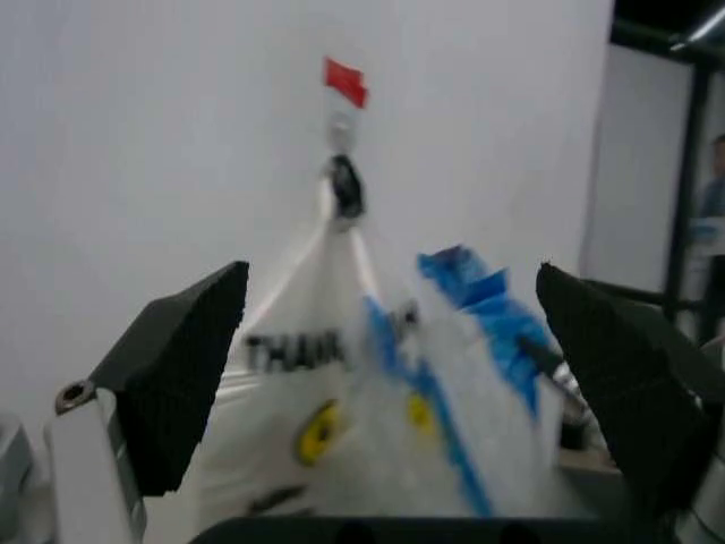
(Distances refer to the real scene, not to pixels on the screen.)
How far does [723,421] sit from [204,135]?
1.354 ft

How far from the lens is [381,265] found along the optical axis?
0.493 metres

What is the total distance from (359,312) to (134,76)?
30.0 centimetres

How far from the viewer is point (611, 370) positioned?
3.62 inches

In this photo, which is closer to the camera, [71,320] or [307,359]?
[71,320]

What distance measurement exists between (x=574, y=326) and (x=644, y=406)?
0.027 meters

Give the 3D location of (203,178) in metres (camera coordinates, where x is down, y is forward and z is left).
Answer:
(-0.074, 0.387, 0.165)

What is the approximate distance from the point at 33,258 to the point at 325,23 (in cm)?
35.0

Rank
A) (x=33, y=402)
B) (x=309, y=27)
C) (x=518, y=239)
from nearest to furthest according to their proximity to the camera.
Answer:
1. (x=33, y=402)
2. (x=309, y=27)
3. (x=518, y=239)

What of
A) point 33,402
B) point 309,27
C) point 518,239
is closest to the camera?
point 33,402

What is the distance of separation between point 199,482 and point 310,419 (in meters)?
0.130

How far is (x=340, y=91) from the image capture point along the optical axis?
451 mm

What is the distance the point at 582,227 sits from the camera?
67.4cm

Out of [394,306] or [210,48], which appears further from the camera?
[394,306]

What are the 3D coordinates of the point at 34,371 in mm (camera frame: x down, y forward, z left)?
(68, 333, 298)

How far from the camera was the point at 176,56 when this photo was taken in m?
0.369

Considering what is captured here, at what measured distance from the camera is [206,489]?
40.2 centimetres

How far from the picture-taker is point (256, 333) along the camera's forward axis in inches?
16.16

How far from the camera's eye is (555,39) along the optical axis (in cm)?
61.4

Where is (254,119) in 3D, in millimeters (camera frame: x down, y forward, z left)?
(-127, 407, 117)

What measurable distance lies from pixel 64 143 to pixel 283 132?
0.207m

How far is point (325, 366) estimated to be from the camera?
44.3 centimetres

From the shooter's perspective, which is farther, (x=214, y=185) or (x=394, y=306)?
(x=394, y=306)
